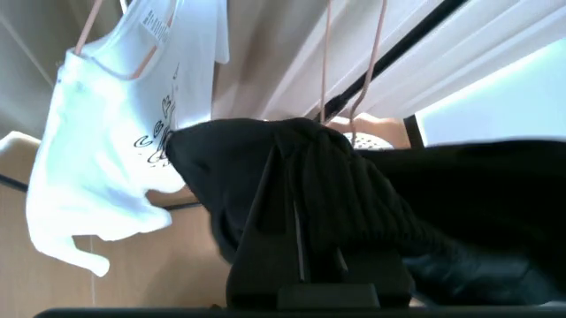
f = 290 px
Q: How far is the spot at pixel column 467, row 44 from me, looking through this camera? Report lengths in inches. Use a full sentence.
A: The distance between the lens and the spot at pixel column 467, row 44 is 37.1 in.
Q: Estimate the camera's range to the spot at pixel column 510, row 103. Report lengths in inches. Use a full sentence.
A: From where the picture was taken, the spot at pixel column 510, row 103 is about 46.4 in away.
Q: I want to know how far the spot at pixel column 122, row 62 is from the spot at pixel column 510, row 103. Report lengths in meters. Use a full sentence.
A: Measured in 3D, the distance from the spot at pixel column 122, row 62 to the spot at pixel column 510, row 103 is 1.419 m.
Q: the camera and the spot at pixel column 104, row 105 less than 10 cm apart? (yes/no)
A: no
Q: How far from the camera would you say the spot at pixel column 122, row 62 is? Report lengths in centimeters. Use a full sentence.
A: The distance between the lens and the spot at pixel column 122, row 62 is 28.5 cm.
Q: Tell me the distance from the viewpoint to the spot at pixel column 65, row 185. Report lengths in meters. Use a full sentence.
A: The spot at pixel column 65, row 185 lies at roughly 0.255 m from the camera.
